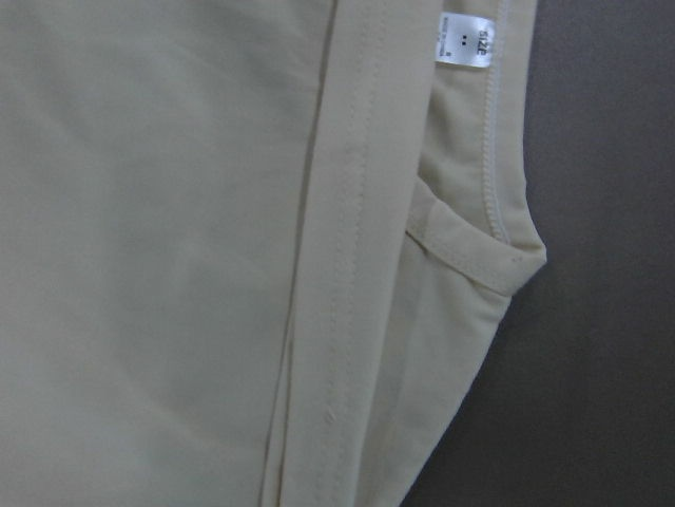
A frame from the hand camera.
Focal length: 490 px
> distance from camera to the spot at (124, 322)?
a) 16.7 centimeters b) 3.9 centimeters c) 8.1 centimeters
a
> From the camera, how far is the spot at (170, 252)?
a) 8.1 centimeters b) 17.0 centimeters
b
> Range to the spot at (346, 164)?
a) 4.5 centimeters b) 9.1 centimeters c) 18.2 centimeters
c
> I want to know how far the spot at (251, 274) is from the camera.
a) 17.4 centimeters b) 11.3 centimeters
a
